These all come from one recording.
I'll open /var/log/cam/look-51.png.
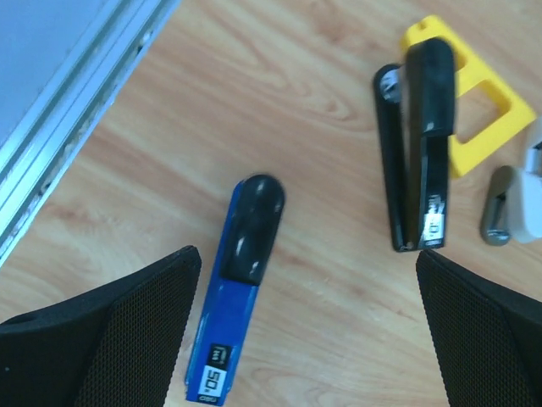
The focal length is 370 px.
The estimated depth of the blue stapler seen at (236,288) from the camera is 21.6 cm.
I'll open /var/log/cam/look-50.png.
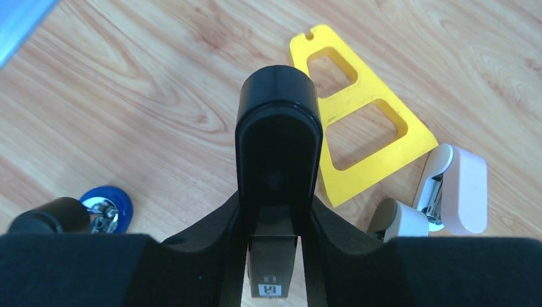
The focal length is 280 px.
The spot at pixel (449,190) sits 18.7 cm from the camera.
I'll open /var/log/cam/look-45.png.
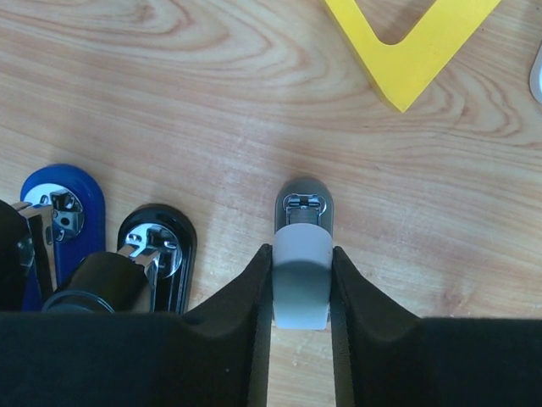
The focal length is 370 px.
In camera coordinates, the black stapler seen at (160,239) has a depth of 17.6 cm.
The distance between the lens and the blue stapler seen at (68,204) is 17.7 cm.
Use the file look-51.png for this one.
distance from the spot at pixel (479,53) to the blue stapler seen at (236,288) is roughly 29.4 cm
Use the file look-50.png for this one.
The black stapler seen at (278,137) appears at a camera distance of 8.6 cm.
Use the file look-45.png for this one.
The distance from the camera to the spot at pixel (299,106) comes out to 16.6 cm.
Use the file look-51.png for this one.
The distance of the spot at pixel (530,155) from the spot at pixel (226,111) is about 26.2 cm.
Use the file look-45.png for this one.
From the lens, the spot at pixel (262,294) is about 9.6 cm away.
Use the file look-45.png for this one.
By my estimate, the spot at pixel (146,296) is 14.0 cm from the camera.
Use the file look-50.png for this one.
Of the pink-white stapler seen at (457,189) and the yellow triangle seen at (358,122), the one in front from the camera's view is the pink-white stapler.
